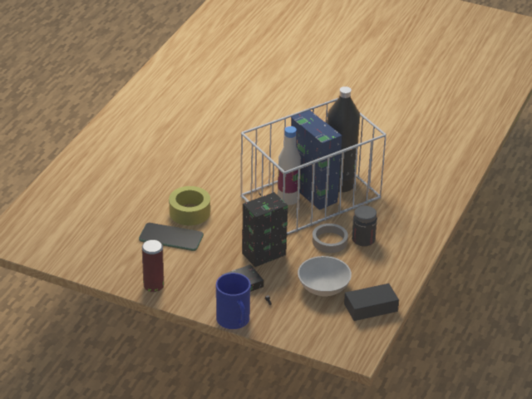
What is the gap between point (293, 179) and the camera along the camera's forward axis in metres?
4.019

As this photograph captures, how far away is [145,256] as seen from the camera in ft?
12.151

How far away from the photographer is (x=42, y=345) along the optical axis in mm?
4490

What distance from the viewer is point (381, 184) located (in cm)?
407.0

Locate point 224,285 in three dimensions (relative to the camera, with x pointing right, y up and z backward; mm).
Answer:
(-104, -213, -3682)

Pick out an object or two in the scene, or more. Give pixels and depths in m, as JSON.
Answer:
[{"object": "can", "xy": [153, 266], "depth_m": 3.718}, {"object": "mug", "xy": [233, 301], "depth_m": 3.615}]

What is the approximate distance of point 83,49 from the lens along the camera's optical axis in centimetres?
580.6

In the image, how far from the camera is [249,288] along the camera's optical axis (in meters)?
3.631

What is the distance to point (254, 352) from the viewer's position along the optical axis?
14.712 feet

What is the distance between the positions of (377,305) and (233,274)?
1.205ft

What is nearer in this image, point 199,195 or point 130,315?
point 199,195

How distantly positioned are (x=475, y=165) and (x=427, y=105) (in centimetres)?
31.8

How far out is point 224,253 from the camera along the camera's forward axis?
12.795ft

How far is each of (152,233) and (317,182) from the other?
463 millimetres

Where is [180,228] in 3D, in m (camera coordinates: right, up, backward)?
(-0.227, -0.076, -3.968)

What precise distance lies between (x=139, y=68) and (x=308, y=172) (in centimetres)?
183.2

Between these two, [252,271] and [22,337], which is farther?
[22,337]

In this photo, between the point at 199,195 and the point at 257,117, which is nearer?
the point at 199,195
